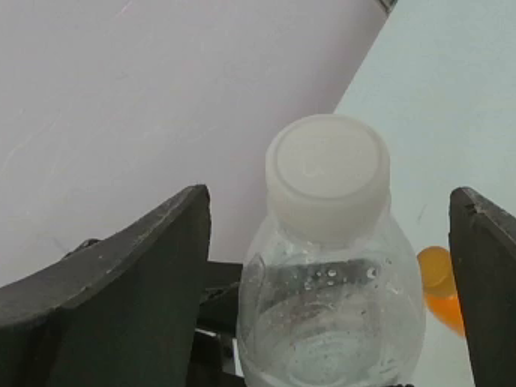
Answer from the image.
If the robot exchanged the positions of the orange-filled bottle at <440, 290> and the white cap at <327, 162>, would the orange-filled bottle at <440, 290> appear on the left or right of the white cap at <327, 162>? left
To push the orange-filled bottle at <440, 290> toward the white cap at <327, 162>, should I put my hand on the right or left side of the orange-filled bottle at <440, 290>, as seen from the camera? right
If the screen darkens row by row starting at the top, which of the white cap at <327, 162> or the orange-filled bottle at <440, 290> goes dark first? the white cap
